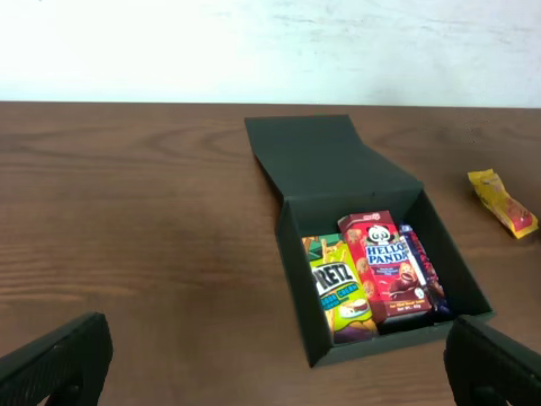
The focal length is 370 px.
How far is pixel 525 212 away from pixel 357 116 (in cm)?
32.6

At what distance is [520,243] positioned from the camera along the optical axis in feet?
1.859

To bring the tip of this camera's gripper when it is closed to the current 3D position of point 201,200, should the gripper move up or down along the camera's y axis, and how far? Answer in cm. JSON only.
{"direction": "up", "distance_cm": 3.8}

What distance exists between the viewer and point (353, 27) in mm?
626

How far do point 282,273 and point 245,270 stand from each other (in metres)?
0.049

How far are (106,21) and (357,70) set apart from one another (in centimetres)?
43.7

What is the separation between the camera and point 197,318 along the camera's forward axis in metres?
0.426

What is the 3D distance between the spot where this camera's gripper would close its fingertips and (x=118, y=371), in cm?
35.6

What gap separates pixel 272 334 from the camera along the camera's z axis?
0.427 metres

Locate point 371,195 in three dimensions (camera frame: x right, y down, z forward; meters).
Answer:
(0.132, -0.009, 0.479)

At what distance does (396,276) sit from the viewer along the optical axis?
1.451 ft

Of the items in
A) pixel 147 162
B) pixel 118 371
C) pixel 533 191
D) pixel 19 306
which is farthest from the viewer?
pixel 533 191

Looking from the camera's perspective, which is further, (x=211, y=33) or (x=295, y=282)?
(x=211, y=33)

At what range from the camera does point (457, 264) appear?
437 mm

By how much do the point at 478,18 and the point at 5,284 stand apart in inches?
32.84

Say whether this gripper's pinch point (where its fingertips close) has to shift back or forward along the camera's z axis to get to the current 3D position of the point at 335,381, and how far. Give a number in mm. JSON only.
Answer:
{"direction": "forward", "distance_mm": 309}

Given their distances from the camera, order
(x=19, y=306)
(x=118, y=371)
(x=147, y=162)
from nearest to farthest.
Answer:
(x=118, y=371), (x=19, y=306), (x=147, y=162)

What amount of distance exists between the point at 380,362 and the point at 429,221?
190 mm

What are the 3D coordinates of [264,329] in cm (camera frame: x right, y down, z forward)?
(-0.7, 14.9, 42.8)

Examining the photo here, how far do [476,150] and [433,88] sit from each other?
16.0 centimetres

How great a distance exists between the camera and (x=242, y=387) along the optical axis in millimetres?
389

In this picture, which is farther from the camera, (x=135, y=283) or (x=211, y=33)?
(x=211, y=33)

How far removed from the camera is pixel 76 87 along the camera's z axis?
0.622 meters

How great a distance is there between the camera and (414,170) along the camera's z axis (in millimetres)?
630

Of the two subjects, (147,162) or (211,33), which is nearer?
(147,162)

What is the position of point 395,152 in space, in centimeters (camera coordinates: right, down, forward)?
(22.3, -8.9, 65.1)

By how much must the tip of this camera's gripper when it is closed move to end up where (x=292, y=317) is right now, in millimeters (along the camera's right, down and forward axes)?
(26, 105, 347)
